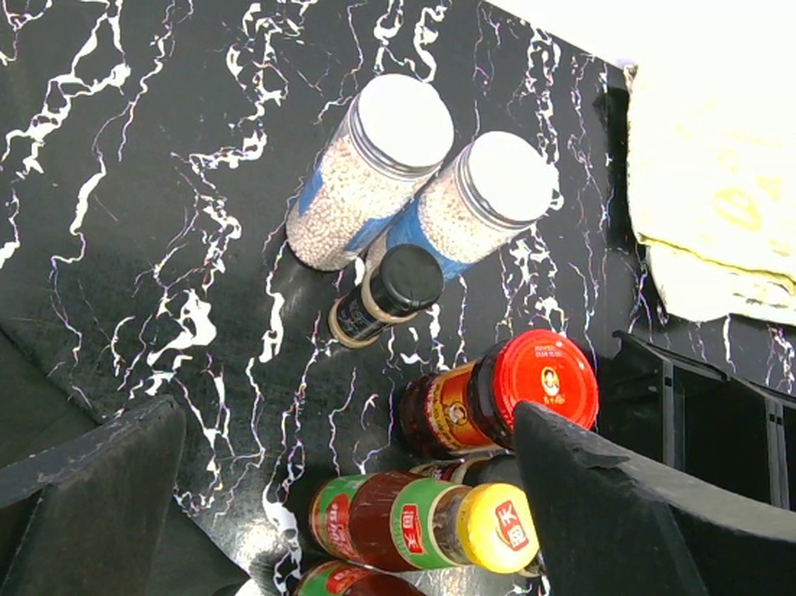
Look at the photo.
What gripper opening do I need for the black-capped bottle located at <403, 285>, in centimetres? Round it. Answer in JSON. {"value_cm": 4}
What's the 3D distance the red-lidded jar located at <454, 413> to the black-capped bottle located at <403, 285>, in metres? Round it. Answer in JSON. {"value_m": 0.09}
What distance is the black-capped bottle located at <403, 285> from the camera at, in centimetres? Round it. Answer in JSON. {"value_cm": 33}
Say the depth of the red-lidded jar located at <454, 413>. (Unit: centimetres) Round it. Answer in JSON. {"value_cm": 35}
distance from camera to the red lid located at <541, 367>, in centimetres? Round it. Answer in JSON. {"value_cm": 31}
